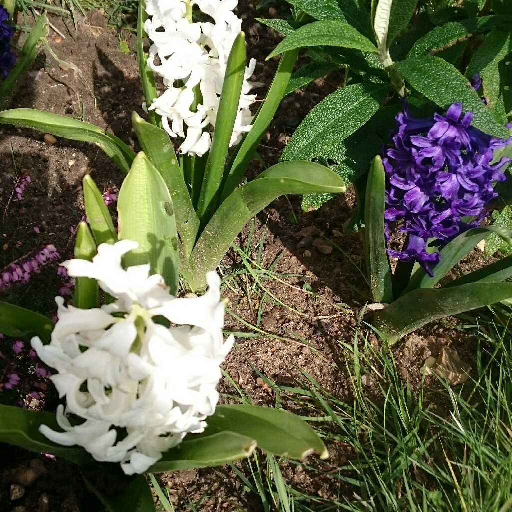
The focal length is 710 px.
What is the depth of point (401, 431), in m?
0.484
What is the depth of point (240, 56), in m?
0.430
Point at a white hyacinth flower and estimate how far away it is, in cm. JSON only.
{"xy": [134, 363], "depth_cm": 32.6}
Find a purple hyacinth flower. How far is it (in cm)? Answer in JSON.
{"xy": [417, 254], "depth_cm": 46.4}
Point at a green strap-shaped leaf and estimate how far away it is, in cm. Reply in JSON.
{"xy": [223, 129], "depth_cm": 46.1}
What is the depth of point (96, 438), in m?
0.353
